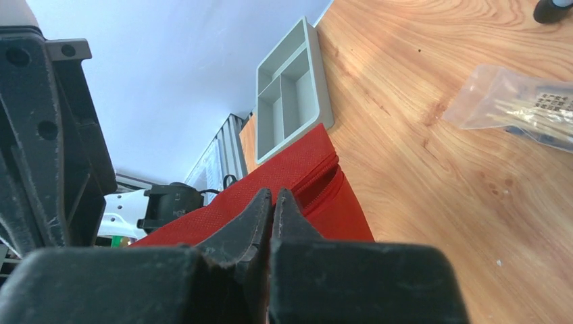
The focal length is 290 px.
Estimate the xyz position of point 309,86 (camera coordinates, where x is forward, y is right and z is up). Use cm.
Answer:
(46.4, 4.2, 11.9)

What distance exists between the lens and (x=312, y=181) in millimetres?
168

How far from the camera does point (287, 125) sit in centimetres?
43.7

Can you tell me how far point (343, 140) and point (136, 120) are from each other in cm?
50.2

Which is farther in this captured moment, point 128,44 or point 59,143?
point 128,44

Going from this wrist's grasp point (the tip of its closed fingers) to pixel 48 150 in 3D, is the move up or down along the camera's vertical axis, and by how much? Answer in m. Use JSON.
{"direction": "up", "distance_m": 0.022}

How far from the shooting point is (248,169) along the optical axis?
0.545 meters

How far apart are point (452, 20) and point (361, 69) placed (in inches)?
4.56

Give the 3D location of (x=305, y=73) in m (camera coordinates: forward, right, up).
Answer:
(0.486, 0.036, 0.145)

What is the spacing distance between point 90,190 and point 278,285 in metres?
0.177

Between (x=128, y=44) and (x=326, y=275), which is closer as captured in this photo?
(x=326, y=275)

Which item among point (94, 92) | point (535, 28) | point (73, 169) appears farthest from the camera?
point (94, 92)

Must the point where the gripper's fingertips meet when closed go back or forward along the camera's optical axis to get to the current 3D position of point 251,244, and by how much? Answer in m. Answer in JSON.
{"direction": "back", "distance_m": 0.071}

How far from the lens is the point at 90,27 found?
1.659 feet

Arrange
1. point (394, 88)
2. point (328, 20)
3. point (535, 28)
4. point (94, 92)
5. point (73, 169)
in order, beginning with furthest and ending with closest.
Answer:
point (94, 92) → point (328, 20) → point (394, 88) → point (535, 28) → point (73, 169)

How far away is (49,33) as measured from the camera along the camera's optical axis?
498 millimetres

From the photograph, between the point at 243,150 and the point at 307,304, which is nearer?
the point at 307,304

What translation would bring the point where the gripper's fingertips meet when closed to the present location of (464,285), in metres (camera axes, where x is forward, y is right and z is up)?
(0.064, 0.141, -0.075)

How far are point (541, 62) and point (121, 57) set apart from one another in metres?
0.620

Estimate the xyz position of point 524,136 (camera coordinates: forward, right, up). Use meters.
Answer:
(0.209, 0.175, 0.018)

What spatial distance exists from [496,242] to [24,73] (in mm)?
296

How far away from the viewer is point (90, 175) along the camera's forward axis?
17.1 centimetres

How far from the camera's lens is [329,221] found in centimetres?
16.1

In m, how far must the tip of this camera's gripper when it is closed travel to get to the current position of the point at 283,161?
0.031

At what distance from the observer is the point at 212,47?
0.579 metres

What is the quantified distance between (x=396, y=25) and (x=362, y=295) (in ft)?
1.298

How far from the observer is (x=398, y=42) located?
34.6 centimetres
